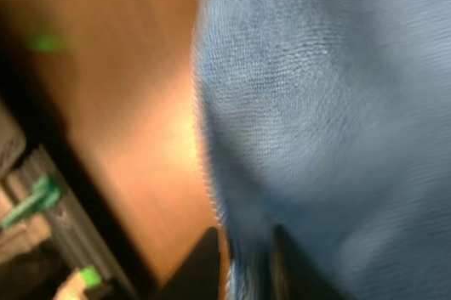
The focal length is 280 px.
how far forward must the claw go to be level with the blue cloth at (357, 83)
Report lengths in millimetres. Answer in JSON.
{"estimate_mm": 52}
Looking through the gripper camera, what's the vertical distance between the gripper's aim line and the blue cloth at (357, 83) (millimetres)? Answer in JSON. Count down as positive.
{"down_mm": -45}
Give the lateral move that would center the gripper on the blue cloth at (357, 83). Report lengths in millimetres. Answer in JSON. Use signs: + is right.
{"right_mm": 52}
